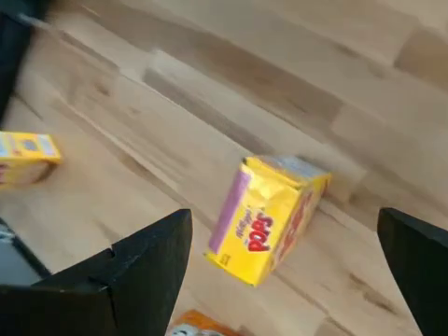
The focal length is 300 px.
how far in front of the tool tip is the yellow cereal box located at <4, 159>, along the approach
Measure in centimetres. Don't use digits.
twenty-four centimetres
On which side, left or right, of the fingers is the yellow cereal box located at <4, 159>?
left
